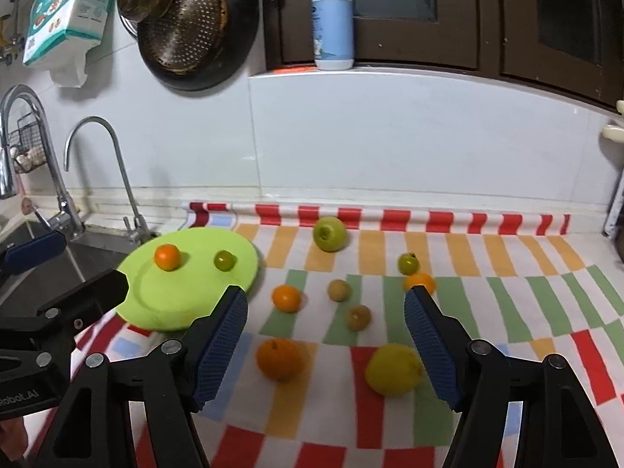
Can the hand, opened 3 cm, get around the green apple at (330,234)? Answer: Nope
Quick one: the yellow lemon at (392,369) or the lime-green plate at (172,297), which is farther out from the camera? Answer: The lime-green plate
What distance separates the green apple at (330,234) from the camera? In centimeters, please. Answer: Roughly 39.5 cm
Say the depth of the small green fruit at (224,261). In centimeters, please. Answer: Roughly 36.3 cm
